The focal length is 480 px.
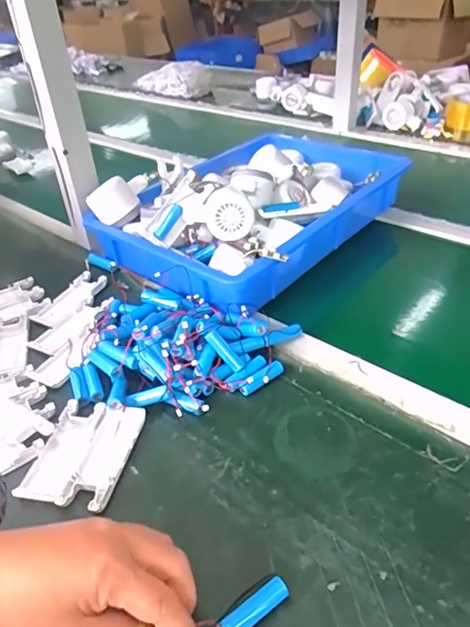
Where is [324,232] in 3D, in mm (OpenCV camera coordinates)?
(114, -103, 611)

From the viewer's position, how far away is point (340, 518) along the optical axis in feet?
1.229

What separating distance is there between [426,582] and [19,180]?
1097mm

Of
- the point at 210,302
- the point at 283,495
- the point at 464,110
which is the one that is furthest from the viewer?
the point at 464,110

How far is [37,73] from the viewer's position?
568 millimetres

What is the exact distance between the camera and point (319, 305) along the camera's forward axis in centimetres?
64.7

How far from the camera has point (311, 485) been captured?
39.7 centimetres

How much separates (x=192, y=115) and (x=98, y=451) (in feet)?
4.147

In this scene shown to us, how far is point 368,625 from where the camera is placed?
316 mm

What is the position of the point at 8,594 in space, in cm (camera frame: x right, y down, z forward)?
(-11.9, 14.8, 25.4)

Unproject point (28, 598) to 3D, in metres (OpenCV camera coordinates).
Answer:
(-0.110, 0.151, 0.255)

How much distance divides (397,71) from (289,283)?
0.809 meters

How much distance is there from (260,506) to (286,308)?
10.93 inches

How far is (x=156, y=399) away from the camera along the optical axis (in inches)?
18.29

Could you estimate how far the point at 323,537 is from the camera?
363mm

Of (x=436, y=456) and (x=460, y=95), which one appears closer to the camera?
(x=436, y=456)

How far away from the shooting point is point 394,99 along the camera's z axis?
1.070 meters

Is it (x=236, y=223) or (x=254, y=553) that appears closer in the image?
(x=254, y=553)

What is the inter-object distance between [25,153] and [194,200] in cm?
66.8

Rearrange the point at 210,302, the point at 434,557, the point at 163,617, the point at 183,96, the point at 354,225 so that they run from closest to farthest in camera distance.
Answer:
the point at 163,617 → the point at 434,557 → the point at 210,302 → the point at 354,225 → the point at 183,96

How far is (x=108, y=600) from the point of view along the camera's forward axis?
0.867ft

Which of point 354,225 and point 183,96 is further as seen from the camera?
point 183,96

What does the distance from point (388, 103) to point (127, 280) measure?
2.517 feet
